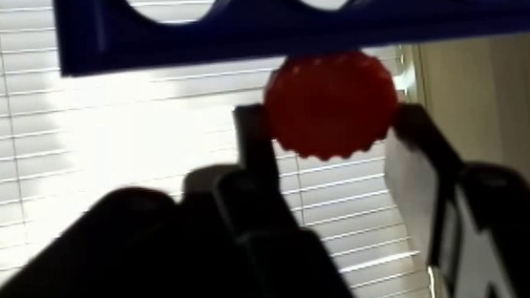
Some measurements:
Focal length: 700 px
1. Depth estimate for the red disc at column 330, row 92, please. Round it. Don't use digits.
Six inches
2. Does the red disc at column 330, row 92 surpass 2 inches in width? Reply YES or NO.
NO
